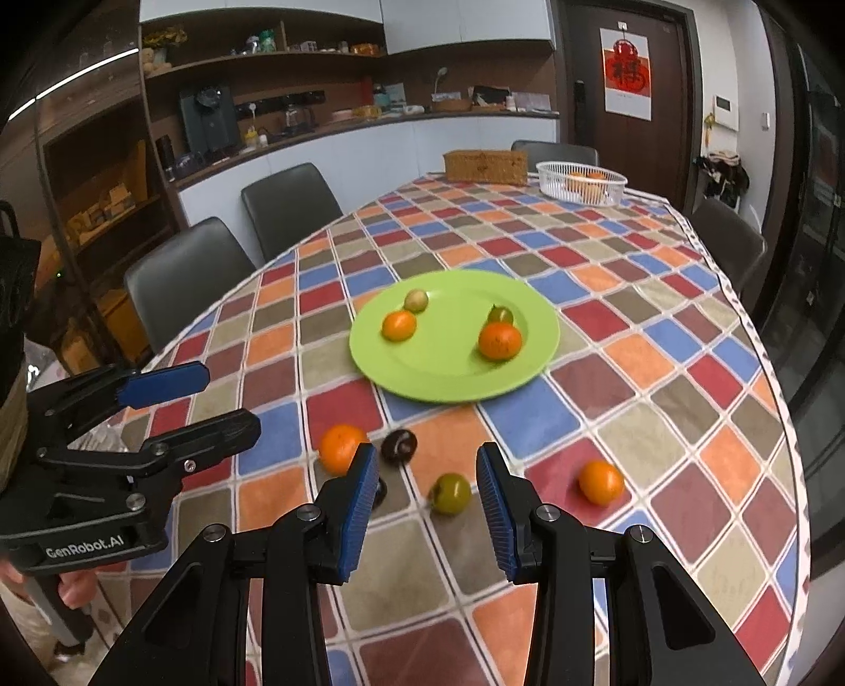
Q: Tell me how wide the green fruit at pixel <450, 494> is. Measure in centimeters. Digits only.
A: 2.7
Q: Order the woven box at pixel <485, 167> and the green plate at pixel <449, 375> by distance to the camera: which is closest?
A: green plate
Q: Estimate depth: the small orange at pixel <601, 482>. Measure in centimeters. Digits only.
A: 18.7
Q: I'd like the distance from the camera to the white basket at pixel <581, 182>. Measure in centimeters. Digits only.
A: 65.5
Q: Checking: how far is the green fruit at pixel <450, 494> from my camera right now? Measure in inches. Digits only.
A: 7.8
